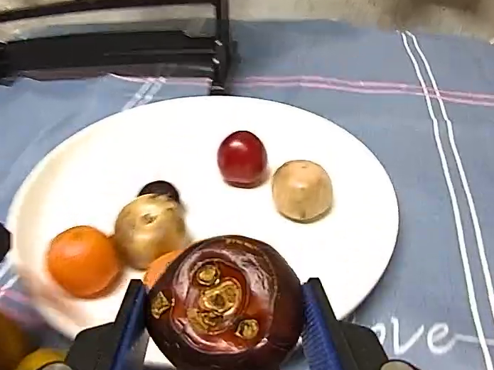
How wide does the hand have to open to take the dark wrinkled fruit near (x=224, y=307), in meters? Just the number. 0.039
